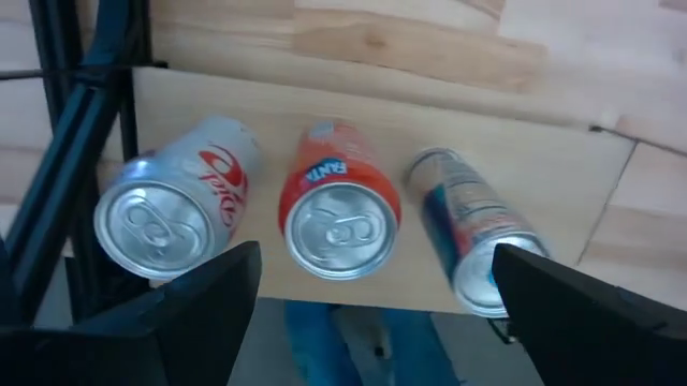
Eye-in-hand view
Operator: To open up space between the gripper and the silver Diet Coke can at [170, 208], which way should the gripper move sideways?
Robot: right
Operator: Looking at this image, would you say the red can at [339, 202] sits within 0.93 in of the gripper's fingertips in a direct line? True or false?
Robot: false
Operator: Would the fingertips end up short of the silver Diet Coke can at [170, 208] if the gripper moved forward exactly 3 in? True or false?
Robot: false
